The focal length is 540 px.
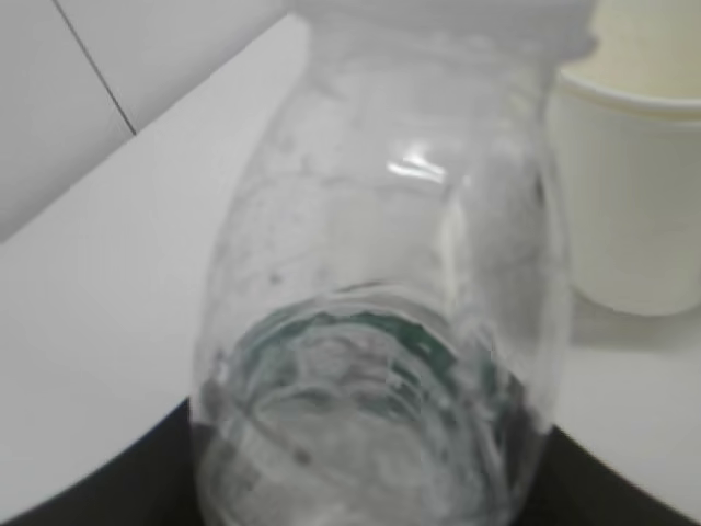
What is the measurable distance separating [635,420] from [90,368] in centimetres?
23.5

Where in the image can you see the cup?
(634, 186)

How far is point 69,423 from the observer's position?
9.14 inches

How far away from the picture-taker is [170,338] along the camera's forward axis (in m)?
0.262

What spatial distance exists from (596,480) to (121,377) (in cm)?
22.2

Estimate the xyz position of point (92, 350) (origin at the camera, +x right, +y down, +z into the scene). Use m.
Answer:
(-0.127, 0.050, 0.263)

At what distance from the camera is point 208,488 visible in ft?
0.287

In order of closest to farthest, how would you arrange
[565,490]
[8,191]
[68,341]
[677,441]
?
[565,490], [677,441], [68,341], [8,191]

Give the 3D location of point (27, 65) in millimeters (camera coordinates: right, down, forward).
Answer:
(-230, -129, 382)

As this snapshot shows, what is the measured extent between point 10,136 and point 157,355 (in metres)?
0.233

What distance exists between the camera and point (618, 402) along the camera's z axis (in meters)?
0.208

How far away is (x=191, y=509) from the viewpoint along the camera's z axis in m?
0.078

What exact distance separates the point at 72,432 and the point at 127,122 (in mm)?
306

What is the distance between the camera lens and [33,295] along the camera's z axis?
0.308m

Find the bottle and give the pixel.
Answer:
(382, 330)

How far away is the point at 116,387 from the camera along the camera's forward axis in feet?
0.797

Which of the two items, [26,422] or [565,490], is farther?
[26,422]

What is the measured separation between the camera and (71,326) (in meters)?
0.280

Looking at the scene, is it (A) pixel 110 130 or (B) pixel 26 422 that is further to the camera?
(A) pixel 110 130
